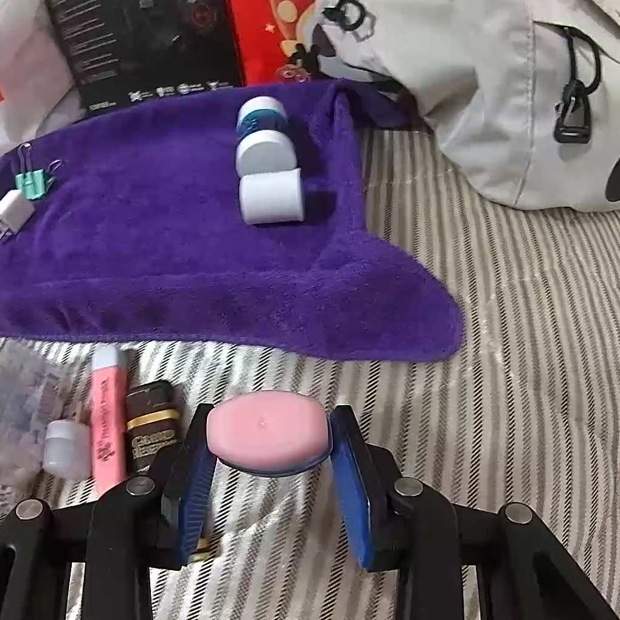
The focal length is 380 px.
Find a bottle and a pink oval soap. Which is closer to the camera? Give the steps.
Bottle: at (109, 379), depth ~ 15.9 cm
Pink oval soap: at (258, 431), depth ~ 9.5 cm
Compare the depths: 9.5 < 15.9
Closer: pink oval soap
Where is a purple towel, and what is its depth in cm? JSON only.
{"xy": [140, 244], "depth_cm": 21.8}
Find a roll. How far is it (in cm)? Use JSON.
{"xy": [272, 198], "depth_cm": 19.0}
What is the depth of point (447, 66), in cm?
16.3
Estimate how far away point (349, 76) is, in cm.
27.0
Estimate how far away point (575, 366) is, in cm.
13.9
